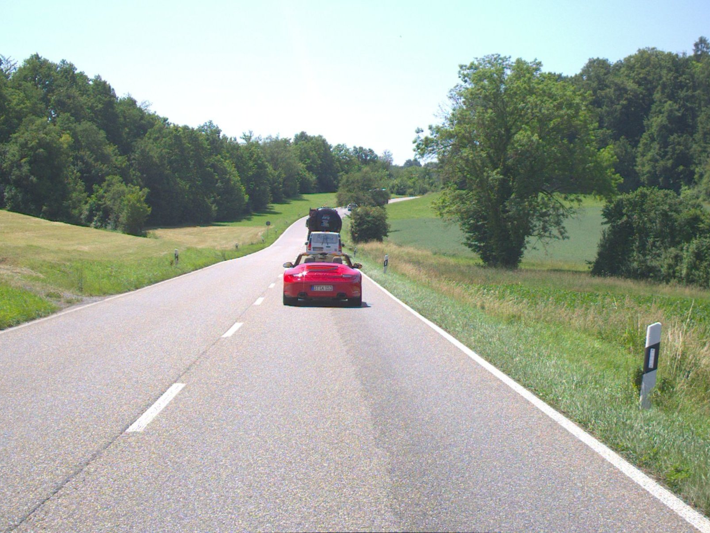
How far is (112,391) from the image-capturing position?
15412 mm

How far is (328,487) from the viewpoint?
9485 millimetres

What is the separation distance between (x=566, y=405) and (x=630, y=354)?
9.85 meters

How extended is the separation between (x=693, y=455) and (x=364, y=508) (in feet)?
9.28

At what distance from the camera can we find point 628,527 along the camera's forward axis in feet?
27.1

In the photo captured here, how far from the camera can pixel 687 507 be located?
889 centimetres

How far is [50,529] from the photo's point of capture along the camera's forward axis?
8.07 metres

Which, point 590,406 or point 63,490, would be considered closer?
point 63,490

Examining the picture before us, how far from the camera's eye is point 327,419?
43.0 feet

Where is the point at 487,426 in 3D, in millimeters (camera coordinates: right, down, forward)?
(1123, 1347, 12924)

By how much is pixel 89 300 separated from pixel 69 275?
525cm

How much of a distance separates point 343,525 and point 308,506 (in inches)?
22.2

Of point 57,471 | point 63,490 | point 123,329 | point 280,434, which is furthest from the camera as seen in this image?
point 123,329

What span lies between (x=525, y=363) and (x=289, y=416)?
226 inches

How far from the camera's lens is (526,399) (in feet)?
49.1

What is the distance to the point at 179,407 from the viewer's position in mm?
14059

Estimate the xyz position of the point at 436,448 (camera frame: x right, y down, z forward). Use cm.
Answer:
(61, 134, 1129)

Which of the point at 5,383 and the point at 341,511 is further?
the point at 5,383

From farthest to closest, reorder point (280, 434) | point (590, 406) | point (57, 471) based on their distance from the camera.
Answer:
point (590, 406) → point (280, 434) → point (57, 471)

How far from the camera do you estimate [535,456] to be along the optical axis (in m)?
11.0

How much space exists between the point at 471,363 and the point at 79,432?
8.05 meters

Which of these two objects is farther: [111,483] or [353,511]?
[111,483]

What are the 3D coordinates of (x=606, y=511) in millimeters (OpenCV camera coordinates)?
(1448, 1399, 8738)
